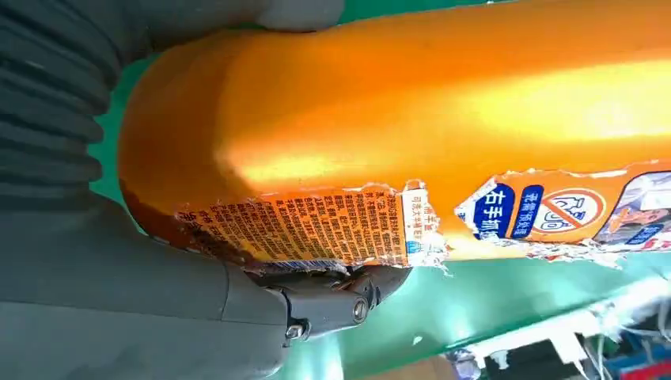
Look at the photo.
range to the surface at x=332, y=108 - 3.2 in
the surface at x=371, y=104 distance to camera - 3.1 in
distance between the surface at x=371, y=104 and the surface at x=332, y=108 - 0.4 in
